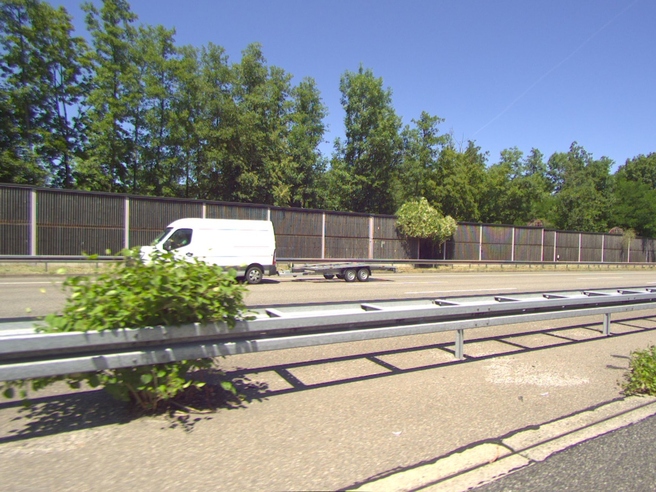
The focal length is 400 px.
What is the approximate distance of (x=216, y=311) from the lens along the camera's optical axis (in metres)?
3.46

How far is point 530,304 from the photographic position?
5.92 metres

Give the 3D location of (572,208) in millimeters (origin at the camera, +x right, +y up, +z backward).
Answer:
(28420, 4185, -47028)

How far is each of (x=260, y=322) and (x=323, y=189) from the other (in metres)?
25.2

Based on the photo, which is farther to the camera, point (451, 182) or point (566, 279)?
point (451, 182)

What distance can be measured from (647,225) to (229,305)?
215 feet

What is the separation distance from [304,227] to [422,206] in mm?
15518

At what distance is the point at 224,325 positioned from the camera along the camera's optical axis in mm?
3487

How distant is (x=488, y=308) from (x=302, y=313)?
2.79 meters

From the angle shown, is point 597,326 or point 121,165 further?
point 121,165

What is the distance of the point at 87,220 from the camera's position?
66.7 ft

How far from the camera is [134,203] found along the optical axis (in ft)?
70.2

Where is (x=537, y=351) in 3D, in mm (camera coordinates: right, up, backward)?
(3063, -1477, -5900)

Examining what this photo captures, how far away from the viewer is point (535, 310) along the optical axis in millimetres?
5935

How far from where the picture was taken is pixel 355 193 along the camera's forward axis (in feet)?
101

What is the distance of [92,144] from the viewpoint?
24828 mm

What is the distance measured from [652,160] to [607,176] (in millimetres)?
11109

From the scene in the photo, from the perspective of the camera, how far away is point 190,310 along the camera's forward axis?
3.38m

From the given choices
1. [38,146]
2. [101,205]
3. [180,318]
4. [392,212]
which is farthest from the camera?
[392,212]

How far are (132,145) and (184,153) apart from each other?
558cm

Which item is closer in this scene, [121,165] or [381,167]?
[121,165]

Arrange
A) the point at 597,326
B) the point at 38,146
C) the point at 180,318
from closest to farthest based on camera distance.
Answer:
the point at 180,318 → the point at 597,326 → the point at 38,146

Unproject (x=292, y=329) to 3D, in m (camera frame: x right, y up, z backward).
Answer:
(-0.35, -0.79, -3.95)
